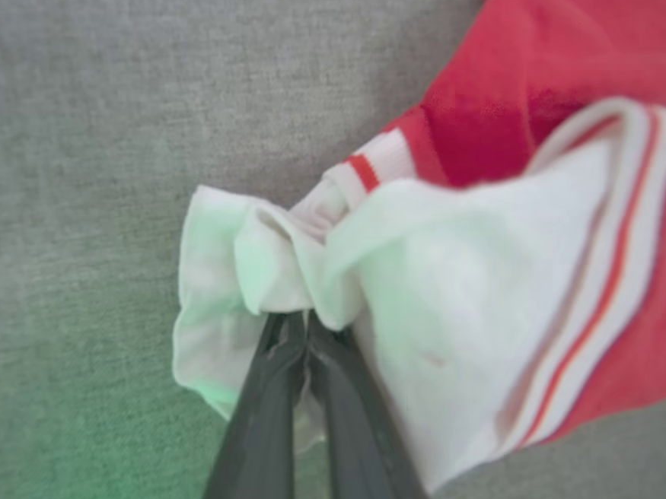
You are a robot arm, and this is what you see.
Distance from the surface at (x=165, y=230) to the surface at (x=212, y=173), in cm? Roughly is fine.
about 2 centimetres
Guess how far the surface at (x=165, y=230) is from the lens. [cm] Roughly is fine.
about 9 centimetres
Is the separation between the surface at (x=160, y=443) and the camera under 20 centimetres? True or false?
true
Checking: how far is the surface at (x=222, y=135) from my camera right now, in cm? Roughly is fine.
about 9 centimetres
